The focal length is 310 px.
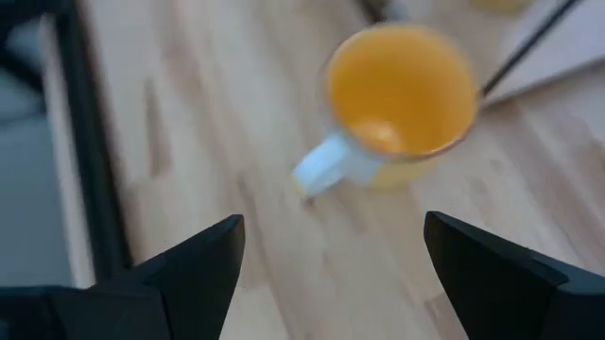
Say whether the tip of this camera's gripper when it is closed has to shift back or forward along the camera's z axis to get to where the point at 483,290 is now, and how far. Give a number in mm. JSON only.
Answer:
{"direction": "back", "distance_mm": 33}

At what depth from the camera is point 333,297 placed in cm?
22.7

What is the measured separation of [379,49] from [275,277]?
0.17 meters

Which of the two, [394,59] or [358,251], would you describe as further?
[358,251]

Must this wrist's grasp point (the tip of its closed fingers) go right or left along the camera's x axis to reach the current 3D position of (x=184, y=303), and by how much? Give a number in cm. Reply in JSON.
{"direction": "left", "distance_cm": 3.6}

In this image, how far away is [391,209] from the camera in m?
0.25

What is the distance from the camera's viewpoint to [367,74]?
19.6cm

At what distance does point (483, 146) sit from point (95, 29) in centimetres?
39.3

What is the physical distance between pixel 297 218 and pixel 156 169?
0.421 ft

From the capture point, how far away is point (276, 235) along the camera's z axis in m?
0.24

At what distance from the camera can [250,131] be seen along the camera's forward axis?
27.1 cm

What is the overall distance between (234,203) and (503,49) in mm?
246

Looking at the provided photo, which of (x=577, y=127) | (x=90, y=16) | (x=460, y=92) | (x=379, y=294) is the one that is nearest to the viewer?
(x=460, y=92)

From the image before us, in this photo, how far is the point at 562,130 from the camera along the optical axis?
26.8 centimetres

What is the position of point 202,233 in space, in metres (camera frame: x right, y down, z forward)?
(-0.029, 0.017, 0.088)

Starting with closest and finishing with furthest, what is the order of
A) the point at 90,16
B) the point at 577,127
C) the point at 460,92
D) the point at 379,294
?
the point at 460,92, the point at 379,294, the point at 577,127, the point at 90,16

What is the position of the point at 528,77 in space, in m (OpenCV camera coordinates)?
(0.170, -0.073, 0.231)

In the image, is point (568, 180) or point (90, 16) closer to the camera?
point (568, 180)

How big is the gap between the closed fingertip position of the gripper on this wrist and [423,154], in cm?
7.2

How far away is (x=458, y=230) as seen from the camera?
0.284 ft

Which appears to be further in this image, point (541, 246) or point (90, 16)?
point (90, 16)

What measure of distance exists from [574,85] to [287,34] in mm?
274

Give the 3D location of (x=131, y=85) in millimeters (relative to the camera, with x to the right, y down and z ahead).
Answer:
(-164, -83, 288)

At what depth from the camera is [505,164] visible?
258 mm

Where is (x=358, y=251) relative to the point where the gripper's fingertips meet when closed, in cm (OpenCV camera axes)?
(3.1, 4.2, 12.8)

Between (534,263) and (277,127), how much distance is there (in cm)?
22.7

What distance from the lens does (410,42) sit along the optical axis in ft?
0.58
